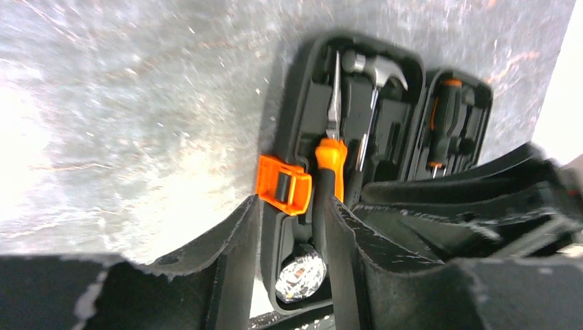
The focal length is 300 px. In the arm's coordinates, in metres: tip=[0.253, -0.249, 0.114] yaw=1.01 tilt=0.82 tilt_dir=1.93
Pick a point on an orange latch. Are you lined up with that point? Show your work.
Orange latch: pixel (284, 182)
Going straight down, the gripper lands at: (221, 160)
Error right in the picture ≈ 0.036 m
Error up in the picture ≈ -0.015 m
Picture right, in the arm's axes = (cos(yaw), sin(yaw)) = (cos(1.01), sin(1.01)) = (0.532, 0.847)
Picture up, in the arm's axes = (-sin(yaw), cos(yaw)) = (-0.847, 0.532)
Move = error right × picture right + error up × picture up = 0.036 × (0.532, 0.847) + (-0.015) × (-0.847, 0.532) = (0.032, 0.023) m
Goal = tip + move = (0.253, -0.249) + (0.032, 0.023) = (0.285, -0.226) m
Length of the move = √(0.032² + 0.023²) = 0.039 m
Lined up (within 0.02 m)? 0.039 ≥ 0.02, so no
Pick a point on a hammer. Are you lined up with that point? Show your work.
Hammer: pixel (379, 68)
Going straight down, the gripper lands at: (221, 160)
Error right in the picture ≈ 0.139 m
Error up in the picture ≈ 0.072 m
Picture right, in the arm's axes = (cos(yaw), sin(yaw)) = (cos(1.01), sin(1.01)) = (0.532, 0.847)
Picture up, in the arm's axes = (-sin(yaw), cos(yaw)) = (-0.847, 0.532)
Move = error right × picture right + error up × picture up = 0.139 × (0.532, 0.847) + 0.072 × (-0.847, 0.532) = (0.013, 0.156) m
Goal = tip + move = (0.253, -0.249) + (0.013, 0.156) = (0.266, -0.093) m
Length of the move = √(0.013² + 0.156²) = 0.157 m
Lined up (within 0.02 m)? 0.157 ≥ 0.02, so no
